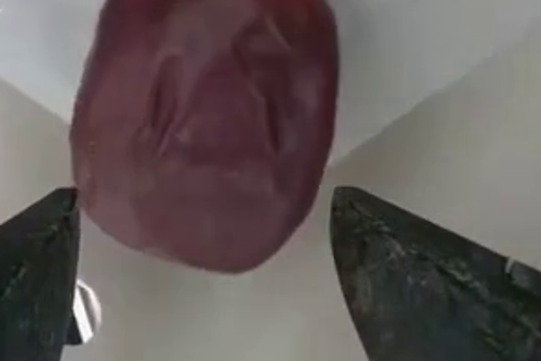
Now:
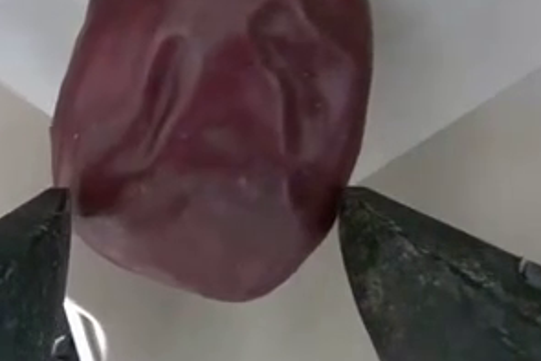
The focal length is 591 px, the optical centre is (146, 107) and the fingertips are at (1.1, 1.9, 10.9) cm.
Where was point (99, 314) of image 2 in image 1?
[96, 284]
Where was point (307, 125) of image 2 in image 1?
[285, 125]
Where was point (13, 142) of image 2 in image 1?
[20, 134]
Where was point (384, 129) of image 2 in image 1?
[351, 118]
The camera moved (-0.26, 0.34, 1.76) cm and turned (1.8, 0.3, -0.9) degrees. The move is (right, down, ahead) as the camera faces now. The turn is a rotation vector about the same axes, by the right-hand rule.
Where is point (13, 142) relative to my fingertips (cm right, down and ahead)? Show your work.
In image 1: (20, 134)
Lens distortion: small
Without the rotation = (20, 134) rotated by (-1.8, -0.3, 0.9) degrees = (16, 151)
Parallax in y = 151 − 142 = 9 px, too small to triangulate
Estimated depth ≈ 16.3 cm
Right of the camera = (x − centre x) × depth ÷ focal length = (13 − 146) × 16.3 ÷ 591 = -3.7 cm
Down from the camera = (y − centre y) × depth ÷ focal length = (142 − 107) × 16.3 ÷ 591 = 1.0 cm
From the fingertips = (right, down, depth) − fingertips = (-3.7, 1.0, 16.3) − (1.1, 1.9, 10.9) = (-4.8, -0.9, 5.4) cm
Between the fingers? no
